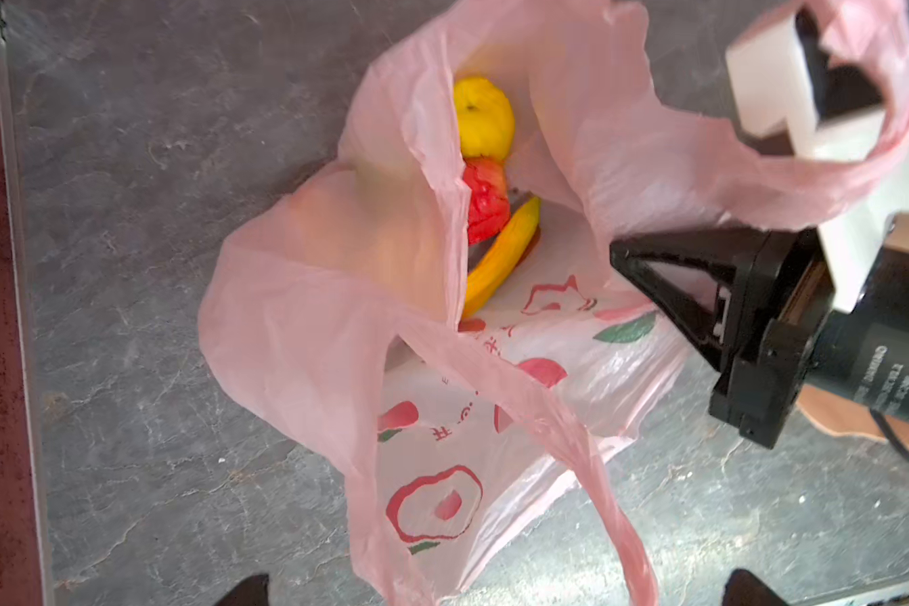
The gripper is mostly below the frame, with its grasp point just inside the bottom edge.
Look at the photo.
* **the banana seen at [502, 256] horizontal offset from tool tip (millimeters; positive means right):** 10
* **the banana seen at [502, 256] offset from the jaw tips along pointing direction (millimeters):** 313
